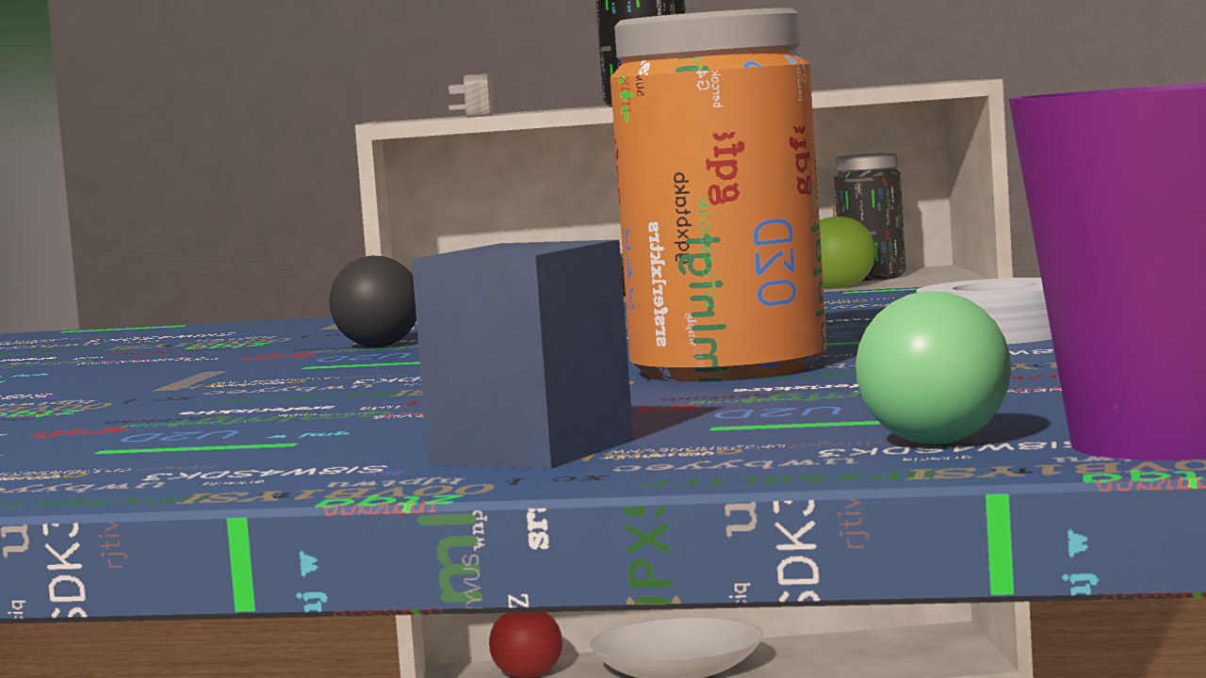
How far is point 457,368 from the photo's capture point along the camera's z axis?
650mm

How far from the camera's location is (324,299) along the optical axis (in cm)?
516.0

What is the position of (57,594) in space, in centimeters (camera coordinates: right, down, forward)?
(-15.0, 7.0, 62.1)

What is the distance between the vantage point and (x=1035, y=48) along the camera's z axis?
383.7cm

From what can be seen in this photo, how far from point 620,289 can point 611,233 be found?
1694 mm

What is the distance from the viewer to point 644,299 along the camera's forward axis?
31.61 inches

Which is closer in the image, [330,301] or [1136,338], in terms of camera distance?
[1136,338]

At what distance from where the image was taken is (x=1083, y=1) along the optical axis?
3.77m

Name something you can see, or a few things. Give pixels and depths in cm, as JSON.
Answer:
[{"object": "jar", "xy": [718, 195], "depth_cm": 78.4}, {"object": "block", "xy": [523, 353], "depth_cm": 63.8}]

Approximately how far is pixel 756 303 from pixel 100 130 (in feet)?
16.60

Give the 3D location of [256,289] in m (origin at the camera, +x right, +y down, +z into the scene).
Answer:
(-0.813, -0.116, 5.319)

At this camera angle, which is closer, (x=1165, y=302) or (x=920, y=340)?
(x=1165, y=302)

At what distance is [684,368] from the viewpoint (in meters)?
0.80

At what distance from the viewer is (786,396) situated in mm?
747

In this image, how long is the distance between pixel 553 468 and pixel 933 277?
166.2cm

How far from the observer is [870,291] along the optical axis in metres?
1.08

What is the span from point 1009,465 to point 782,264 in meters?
0.21

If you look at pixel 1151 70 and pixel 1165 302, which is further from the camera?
pixel 1151 70
